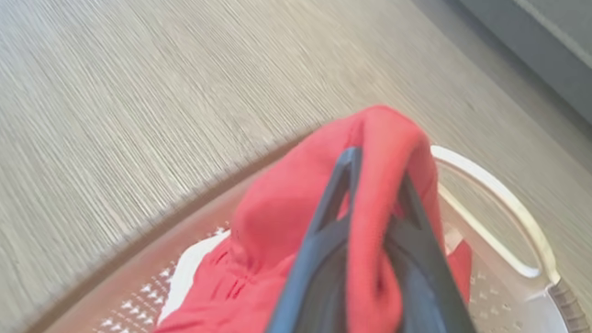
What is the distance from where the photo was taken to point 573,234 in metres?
0.435

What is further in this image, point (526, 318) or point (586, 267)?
point (586, 267)

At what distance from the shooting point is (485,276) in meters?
0.298

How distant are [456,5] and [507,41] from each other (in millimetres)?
117

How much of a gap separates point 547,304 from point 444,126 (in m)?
0.254

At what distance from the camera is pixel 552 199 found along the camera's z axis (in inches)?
17.70

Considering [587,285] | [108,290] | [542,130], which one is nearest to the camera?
[108,290]

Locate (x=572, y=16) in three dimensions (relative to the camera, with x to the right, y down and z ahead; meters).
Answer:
(0.249, -0.136, 0.360)

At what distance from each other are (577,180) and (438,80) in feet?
0.635

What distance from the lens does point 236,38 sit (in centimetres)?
50.4

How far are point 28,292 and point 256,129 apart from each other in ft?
0.717

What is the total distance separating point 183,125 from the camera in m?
0.460

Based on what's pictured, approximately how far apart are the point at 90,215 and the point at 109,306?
0.175 metres

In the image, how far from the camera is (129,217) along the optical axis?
0.422 meters

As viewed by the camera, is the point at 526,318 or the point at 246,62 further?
the point at 246,62

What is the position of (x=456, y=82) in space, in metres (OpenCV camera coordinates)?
(0.187, -0.098, 0.502)

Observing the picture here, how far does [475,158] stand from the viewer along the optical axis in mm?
463

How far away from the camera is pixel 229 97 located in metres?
0.474

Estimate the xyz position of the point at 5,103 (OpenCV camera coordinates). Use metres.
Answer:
(-0.262, -0.060, 0.456)

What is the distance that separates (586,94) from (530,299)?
0.844ft

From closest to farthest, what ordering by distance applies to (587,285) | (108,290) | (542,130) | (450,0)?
1. (108,290)
2. (587,285)
3. (542,130)
4. (450,0)

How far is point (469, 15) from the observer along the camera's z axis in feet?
1.786

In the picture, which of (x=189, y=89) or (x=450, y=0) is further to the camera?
(x=450, y=0)
